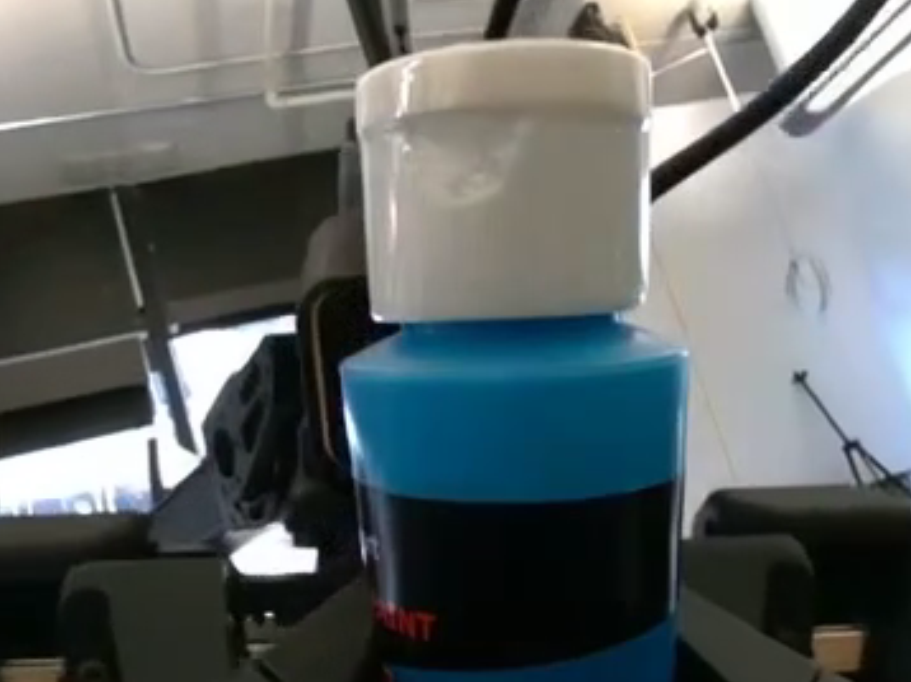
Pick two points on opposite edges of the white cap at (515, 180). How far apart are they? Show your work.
True span ≈ 2.6 cm
Edges: (365, 180), (647, 180)
Span in pixels = 647 - 365 = 282 px
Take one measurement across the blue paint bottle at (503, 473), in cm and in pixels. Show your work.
True span ≈ 3.0 cm
Edges: (357, 473), (680, 473)
Span in pixels = 680 - 357 = 323 px
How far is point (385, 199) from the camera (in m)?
0.077
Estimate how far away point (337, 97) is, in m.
3.373
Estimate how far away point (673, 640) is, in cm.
8.3
